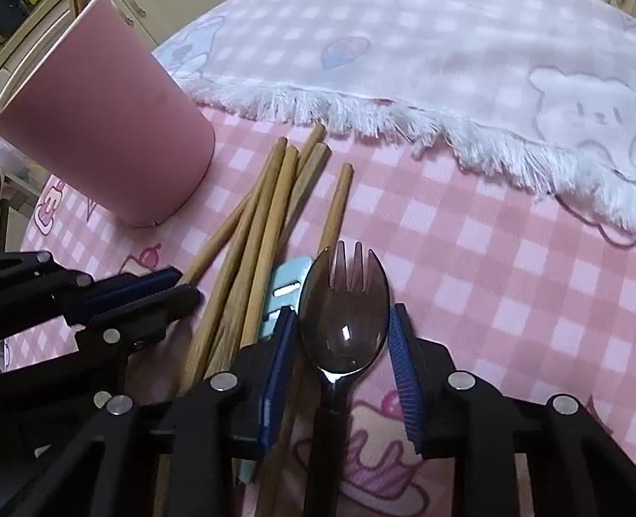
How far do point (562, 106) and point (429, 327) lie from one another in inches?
4.79

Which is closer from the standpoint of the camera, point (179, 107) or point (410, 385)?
point (410, 385)

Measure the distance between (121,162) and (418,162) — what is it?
135 mm

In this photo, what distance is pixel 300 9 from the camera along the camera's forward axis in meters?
0.209

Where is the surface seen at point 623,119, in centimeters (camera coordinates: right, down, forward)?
(14.8, -6.4, 11.2)

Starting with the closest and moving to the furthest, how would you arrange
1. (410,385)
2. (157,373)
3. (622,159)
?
(410,385) < (622,159) < (157,373)

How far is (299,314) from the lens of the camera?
13.2cm

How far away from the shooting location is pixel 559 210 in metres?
0.117

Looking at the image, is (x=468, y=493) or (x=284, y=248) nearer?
(x=468, y=493)

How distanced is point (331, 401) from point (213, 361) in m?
0.053

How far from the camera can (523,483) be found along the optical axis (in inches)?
3.64

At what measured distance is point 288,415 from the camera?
0.421 feet

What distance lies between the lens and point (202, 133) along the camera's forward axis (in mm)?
177

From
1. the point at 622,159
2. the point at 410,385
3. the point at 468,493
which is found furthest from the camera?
the point at 622,159

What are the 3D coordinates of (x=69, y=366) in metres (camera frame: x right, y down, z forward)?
(-0.087, 0.040, 0.097)

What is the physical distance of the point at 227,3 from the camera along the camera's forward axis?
0.824 feet

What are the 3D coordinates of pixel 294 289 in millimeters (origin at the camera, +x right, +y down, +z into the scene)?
(-10, 12, 142)

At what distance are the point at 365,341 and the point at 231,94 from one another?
0.516ft

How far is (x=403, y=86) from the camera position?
156 mm

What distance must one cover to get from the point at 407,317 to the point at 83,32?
162 mm

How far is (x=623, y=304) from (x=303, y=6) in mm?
267

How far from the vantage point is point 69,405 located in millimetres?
88
